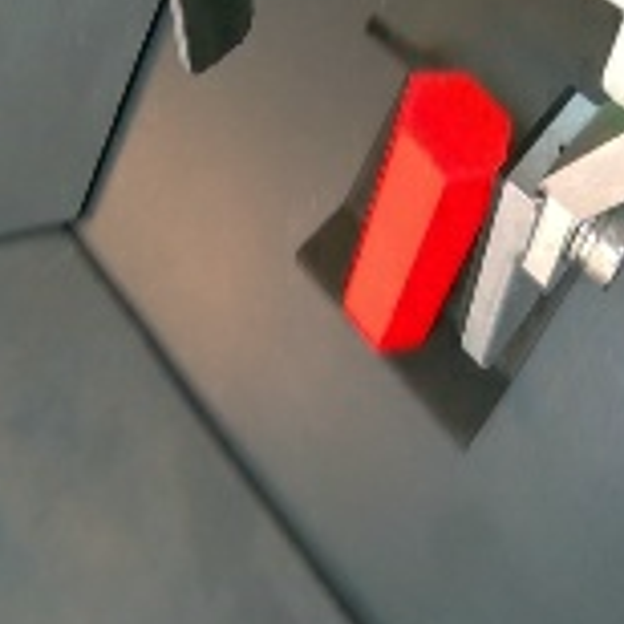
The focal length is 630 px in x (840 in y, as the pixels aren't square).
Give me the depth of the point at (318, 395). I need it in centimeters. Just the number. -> 39.1
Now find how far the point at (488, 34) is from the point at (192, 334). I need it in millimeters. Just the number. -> 237
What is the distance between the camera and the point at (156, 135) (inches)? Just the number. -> 17.2
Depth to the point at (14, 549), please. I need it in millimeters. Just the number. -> 389
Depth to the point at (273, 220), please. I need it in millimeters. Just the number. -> 397
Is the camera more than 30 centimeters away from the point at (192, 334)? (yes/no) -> yes
